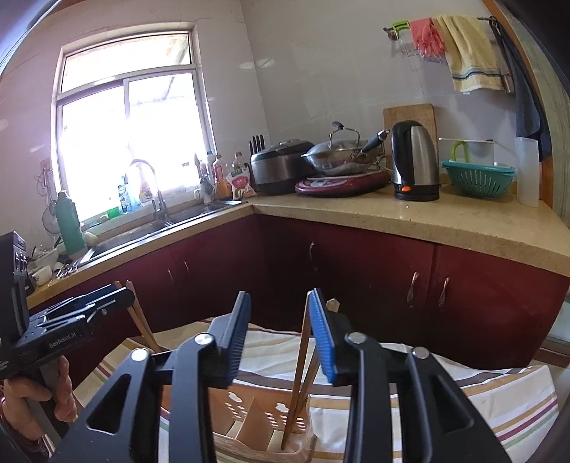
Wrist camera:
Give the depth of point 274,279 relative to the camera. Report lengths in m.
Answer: Roughly 0.988 m
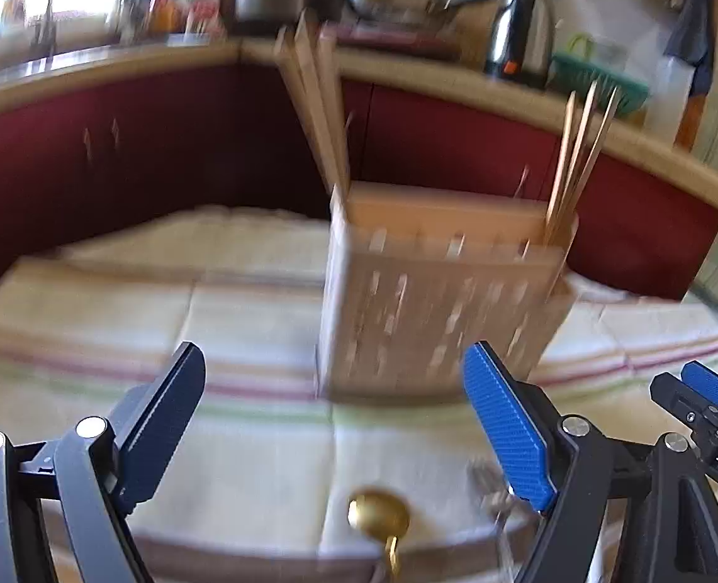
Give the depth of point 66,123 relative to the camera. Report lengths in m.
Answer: Roughly 0.465 m
